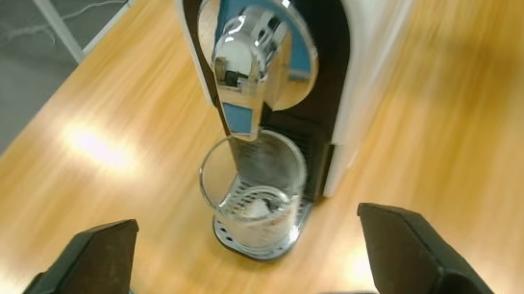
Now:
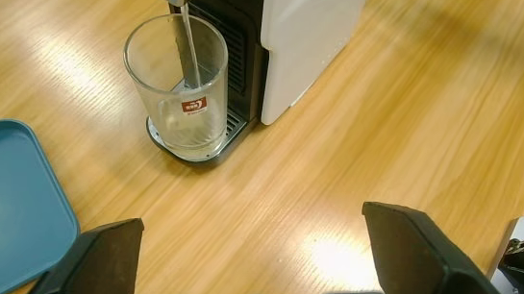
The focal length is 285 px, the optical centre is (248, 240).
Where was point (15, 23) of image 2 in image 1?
[66, 150]
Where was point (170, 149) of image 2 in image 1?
[242, 250]
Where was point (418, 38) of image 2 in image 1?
[462, 59]
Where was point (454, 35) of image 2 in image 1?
[498, 44]
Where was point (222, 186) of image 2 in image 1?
[300, 272]
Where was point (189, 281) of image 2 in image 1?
out of view
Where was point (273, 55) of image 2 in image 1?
[340, 147]
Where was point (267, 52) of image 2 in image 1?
[333, 146]
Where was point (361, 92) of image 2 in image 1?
[418, 134]
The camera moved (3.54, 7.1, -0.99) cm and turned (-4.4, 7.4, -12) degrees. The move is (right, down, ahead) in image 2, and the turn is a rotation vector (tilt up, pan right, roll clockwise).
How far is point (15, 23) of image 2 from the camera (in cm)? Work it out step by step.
In image 1: (66, 150)
Lens distortion: too large to triangulate
Depth: about 33.3 cm
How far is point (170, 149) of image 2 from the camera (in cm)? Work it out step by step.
In image 1: (242, 250)
Lens distortion: small
Without the rotation = (242, 250) rotated by (4.4, -7.4, 12) degrees = (205, 223)
Parallax in y = 223 - 149 = 74 px
Pixels from centre = 223 - 240 = -17 px
Depth = (focal length * move down - pixels from centre * move ahead) / parallax = (285 * 7.1 - (-17) * (-0.99)) / 74 = (2023.5 - 16.83) / 74 = 2006.67 / 74 = 27.1 cm
